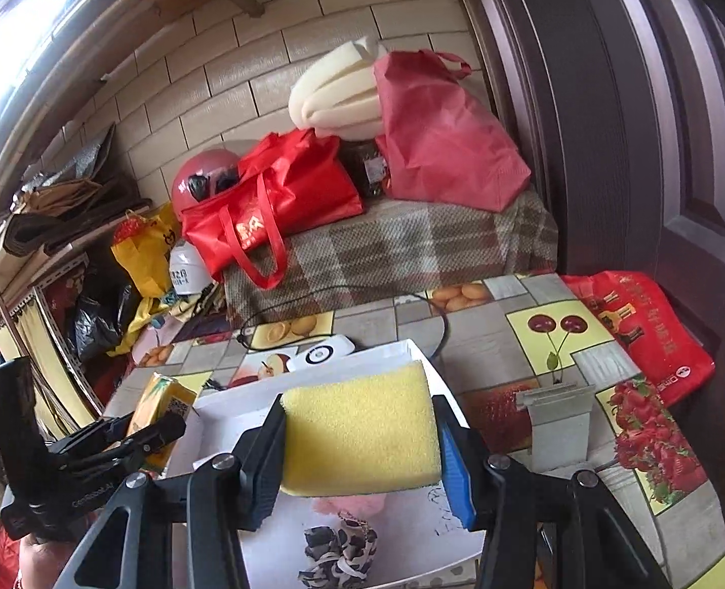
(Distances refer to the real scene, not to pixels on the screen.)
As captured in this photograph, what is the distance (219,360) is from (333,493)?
48.5cm

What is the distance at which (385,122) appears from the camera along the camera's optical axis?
49.4 cm

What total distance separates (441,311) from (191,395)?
35.7 centimetres

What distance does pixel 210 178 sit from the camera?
67.4cm

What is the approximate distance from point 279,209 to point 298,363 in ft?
0.97

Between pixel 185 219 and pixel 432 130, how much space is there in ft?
1.84

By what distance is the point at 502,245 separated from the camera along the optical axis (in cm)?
52.2

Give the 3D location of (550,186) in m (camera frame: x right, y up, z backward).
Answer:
(0.386, 0.232, -0.535)

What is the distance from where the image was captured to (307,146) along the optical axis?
543 mm

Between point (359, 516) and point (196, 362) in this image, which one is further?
point (196, 362)

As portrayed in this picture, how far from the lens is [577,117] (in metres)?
0.41

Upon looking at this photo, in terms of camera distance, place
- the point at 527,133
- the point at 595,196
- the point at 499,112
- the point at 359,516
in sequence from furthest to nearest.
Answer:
1. the point at 499,112
2. the point at 527,133
3. the point at 595,196
4. the point at 359,516

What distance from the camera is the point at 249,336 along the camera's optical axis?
1.783ft

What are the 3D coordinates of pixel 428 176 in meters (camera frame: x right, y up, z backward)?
(0.115, 0.210, -0.517)

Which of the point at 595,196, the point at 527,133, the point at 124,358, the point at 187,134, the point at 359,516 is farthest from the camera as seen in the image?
the point at 124,358

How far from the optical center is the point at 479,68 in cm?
63.3

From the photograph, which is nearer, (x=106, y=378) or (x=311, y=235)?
(x=311, y=235)

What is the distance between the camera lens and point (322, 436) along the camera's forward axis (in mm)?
95

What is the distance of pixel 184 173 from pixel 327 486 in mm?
838

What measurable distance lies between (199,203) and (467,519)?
71.6cm

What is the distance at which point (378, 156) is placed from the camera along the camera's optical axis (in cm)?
69.6

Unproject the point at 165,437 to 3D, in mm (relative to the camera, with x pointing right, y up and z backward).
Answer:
(-133, -92, -162)

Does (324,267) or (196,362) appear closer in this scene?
(196,362)
